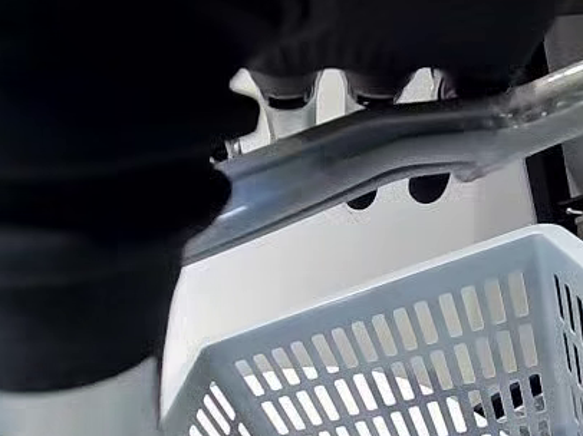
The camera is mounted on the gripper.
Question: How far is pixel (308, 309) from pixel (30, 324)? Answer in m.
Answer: Around 0.281 m.

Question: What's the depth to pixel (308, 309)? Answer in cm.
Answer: Around 33.2 cm.

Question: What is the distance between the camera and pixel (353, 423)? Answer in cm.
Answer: Around 35.8 cm.

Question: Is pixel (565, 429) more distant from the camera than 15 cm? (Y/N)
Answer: Y.

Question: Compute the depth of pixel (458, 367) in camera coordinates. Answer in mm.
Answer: Around 335 mm.

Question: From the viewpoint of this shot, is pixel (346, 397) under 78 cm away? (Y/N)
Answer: Y.

